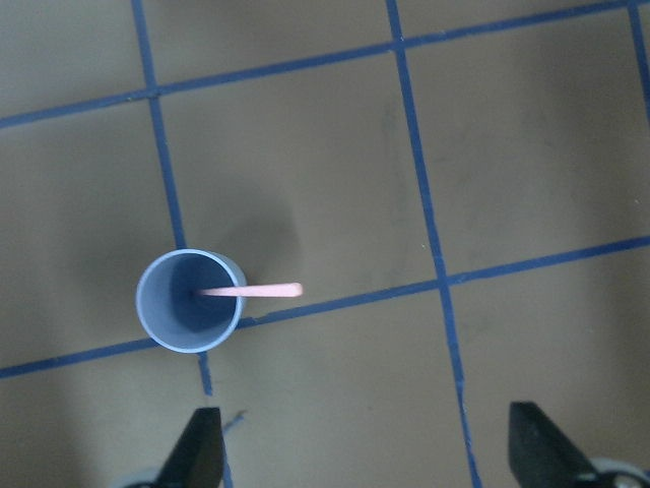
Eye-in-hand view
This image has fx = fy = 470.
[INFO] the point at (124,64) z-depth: 45 cm.
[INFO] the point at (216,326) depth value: 42 cm.
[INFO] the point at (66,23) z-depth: 45 cm.
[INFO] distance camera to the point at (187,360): 46 cm.
